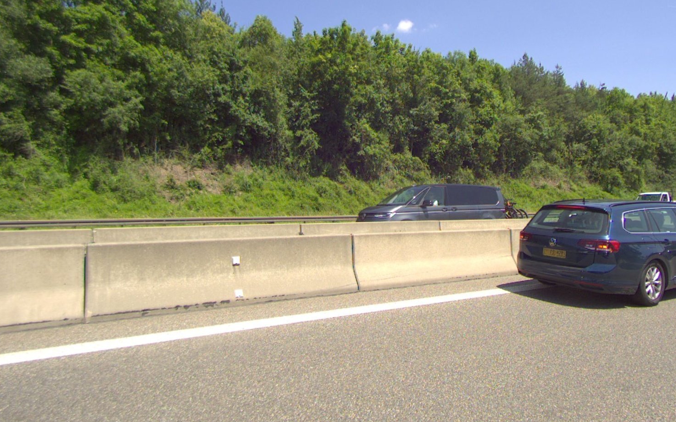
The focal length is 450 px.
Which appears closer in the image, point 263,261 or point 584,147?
point 263,261

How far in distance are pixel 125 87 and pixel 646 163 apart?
210 feet

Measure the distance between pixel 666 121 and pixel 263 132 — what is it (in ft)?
221

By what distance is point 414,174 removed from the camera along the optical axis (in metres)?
44.3

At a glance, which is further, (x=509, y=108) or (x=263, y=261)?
(x=509, y=108)

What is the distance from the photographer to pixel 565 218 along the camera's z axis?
657 cm

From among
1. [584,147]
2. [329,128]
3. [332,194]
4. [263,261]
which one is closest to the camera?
[263,261]

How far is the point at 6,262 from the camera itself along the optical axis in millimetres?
5015

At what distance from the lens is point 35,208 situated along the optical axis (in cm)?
2563

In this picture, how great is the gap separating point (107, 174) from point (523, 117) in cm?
4339

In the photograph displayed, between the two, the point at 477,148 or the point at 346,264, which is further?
the point at 477,148

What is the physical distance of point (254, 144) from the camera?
3984 cm

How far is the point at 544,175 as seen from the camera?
54.4 meters

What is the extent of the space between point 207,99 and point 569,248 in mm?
33879

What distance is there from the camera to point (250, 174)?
1371 inches

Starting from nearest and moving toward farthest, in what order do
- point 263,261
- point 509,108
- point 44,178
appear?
1. point 263,261
2. point 44,178
3. point 509,108

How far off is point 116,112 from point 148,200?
5.90 m

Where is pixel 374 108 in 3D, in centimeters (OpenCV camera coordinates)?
(349, -924, 4185)

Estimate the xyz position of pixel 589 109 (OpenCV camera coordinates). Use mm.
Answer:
(34948, -13532, 60298)

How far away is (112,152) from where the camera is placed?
1283 inches

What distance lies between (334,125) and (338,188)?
674 centimetres

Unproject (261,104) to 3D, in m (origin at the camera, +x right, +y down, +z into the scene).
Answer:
(-6.29, -8.49, 37.49)

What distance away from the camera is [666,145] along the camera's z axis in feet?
210
